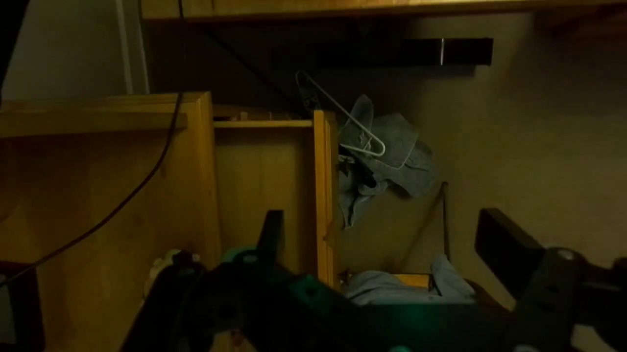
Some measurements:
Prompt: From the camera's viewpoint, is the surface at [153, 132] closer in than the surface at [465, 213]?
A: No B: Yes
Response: B

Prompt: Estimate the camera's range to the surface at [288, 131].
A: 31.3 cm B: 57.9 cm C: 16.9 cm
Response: B

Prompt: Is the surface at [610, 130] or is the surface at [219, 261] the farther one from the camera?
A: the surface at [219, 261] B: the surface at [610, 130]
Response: B

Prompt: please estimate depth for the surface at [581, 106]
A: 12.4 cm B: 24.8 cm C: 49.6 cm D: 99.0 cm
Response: D

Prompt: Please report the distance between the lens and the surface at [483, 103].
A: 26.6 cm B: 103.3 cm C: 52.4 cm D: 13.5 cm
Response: B

